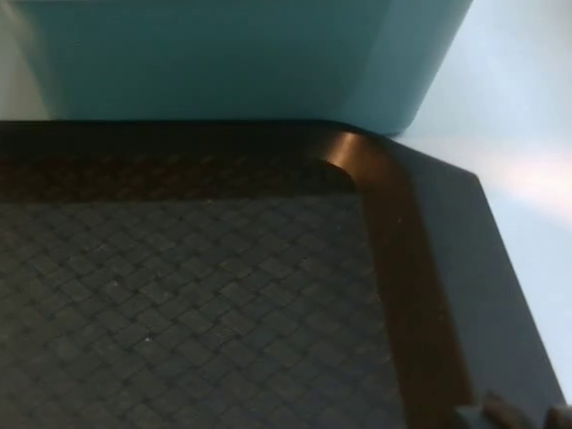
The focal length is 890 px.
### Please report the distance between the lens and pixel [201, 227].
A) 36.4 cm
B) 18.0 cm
A

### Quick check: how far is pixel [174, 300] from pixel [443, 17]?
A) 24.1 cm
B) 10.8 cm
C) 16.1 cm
C

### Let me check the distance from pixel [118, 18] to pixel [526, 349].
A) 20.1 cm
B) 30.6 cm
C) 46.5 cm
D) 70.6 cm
A

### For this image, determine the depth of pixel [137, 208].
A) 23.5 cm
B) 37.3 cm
B

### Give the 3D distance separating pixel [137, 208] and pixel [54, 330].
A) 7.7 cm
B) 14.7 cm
A

